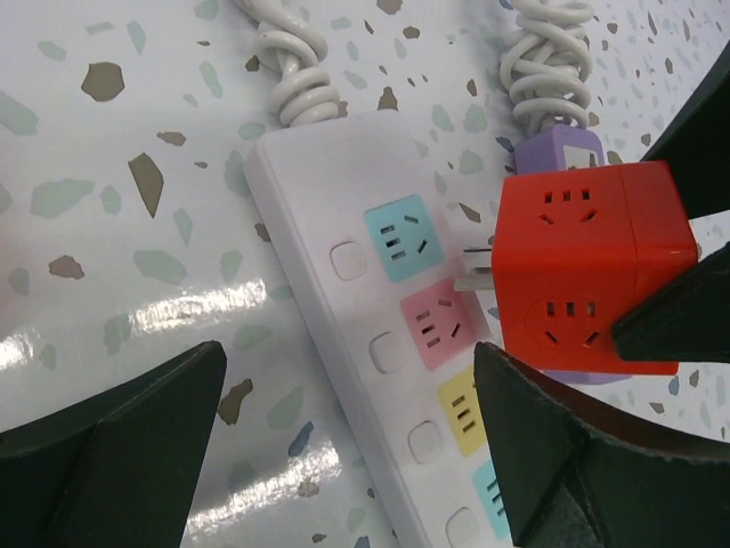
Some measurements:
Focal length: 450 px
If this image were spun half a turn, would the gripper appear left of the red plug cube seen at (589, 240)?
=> no
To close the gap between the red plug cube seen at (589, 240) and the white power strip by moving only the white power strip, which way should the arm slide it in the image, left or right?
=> right
